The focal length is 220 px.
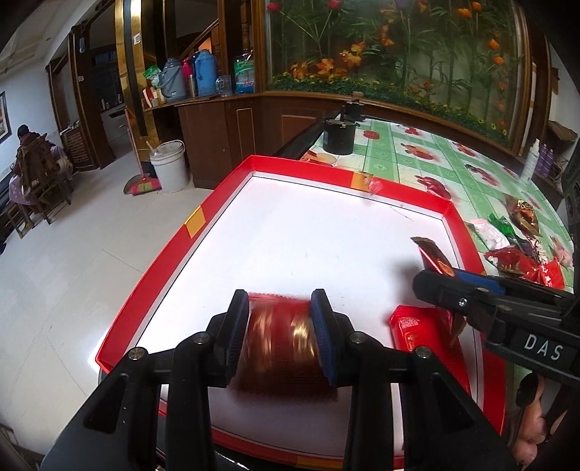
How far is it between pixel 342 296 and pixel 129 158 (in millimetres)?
3547

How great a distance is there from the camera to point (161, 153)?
1.595m

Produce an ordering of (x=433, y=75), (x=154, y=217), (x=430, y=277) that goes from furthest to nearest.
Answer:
(x=154, y=217)
(x=433, y=75)
(x=430, y=277)

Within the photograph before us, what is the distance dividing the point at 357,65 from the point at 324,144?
1101mm

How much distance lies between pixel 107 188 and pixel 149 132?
0.987 metres

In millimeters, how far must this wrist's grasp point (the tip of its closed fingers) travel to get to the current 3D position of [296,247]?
66

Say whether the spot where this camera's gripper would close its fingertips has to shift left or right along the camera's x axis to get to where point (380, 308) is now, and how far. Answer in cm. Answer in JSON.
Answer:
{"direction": "right", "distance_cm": 7.4}

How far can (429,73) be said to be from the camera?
32.86 inches

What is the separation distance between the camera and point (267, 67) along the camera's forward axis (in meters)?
1.150

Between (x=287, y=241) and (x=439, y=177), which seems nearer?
(x=287, y=241)

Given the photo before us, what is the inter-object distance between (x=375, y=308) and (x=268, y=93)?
57.12 inches

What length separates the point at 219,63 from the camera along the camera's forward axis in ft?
3.773

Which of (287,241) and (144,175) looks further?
(144,175)

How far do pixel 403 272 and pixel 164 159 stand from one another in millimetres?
1841

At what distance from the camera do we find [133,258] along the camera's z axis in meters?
1.225

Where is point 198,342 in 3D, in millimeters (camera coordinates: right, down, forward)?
(-31, 40, 74)

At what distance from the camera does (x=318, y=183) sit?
25.7 centimetres

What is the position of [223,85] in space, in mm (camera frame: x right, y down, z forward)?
(-373, -1020, 1210)

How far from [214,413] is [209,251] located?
128 mm

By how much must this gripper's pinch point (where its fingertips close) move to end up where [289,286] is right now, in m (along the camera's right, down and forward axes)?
(0.007, 0.001, 0.031)

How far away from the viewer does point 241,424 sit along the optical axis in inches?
3.54

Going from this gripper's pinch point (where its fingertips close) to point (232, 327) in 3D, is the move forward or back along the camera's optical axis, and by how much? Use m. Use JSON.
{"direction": "back", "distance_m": 0.043}

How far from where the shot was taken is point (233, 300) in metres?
0.107

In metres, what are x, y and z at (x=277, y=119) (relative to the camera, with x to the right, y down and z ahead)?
(-0.012, -0.782, 1.331)

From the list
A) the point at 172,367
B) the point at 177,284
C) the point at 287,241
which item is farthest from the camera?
the point at 287,241

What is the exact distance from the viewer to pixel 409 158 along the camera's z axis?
378 millimetres

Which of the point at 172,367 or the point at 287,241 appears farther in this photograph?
the point at 287,241
